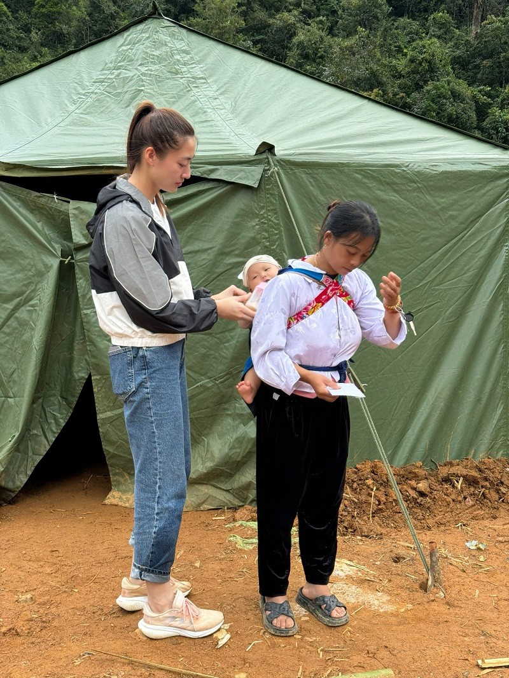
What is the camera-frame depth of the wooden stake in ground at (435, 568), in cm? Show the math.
Edge pixels: (435, 541), (443, 595)
Real size parallel to the image plane ~ 23.2 cm
Apparent size = sqrt((443 - 435)**2 + (595 - 541)**2) = 55 px
Focal length ~ 660 px
Distance from the camera = focal length * real size / apparent size = 660 * 23.2 / 55 = 278.4 cm
